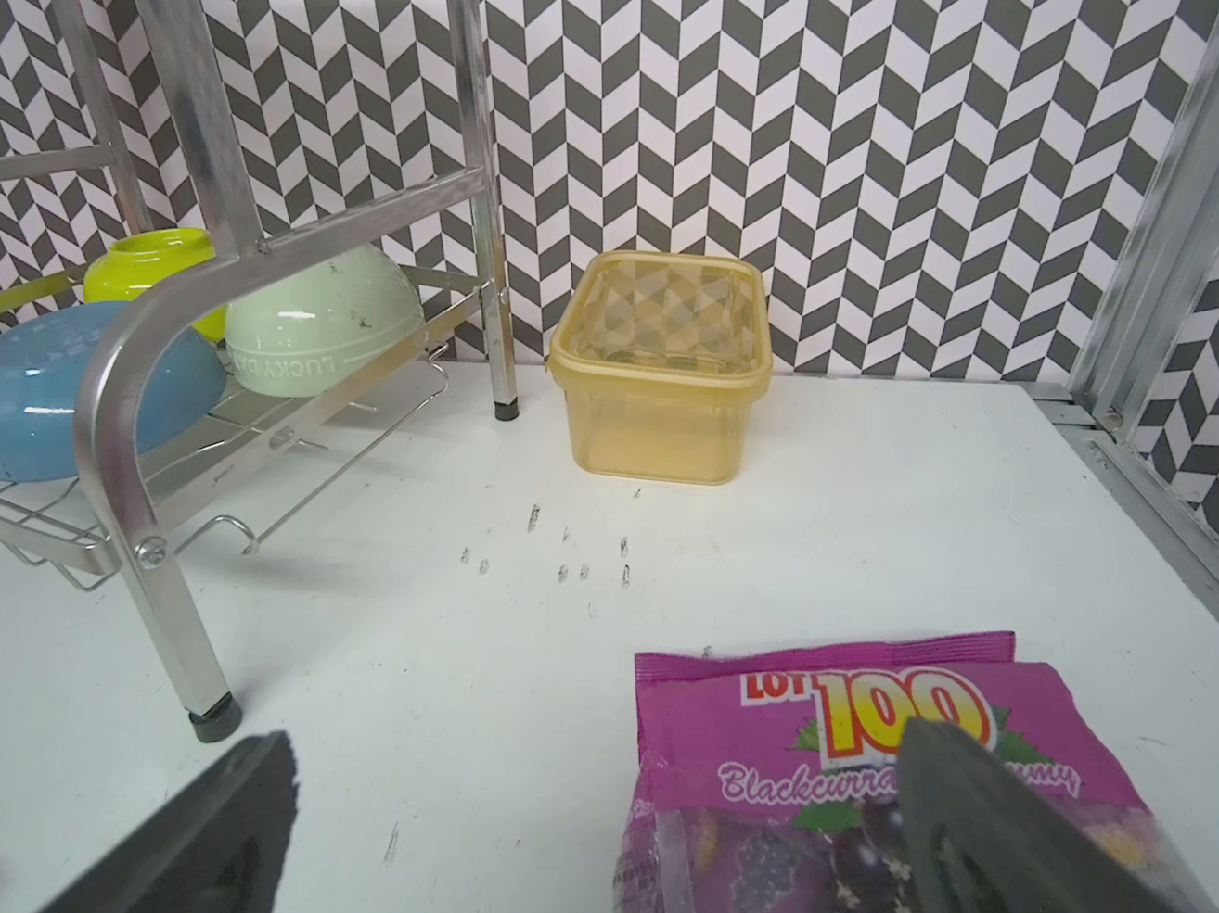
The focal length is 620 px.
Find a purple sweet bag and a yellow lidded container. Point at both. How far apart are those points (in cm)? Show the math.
Purple sweet bag: pixel (819, 777), depth: about 16.7 cm
Yellow lidded container: pixel (661, 383), depth: about 30.3 cm
Difference across the image: about 10.2 cm
Depth difference = 30.3 - 16.7 = 13.6 cm
Distance = sqrt(difference across the image^2 + depth difference^2) = sqrt(10.2^2 + 13.6^2) = 17.0 cm
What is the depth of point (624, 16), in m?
0.383
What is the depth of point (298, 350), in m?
0.316
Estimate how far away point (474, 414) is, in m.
0.416
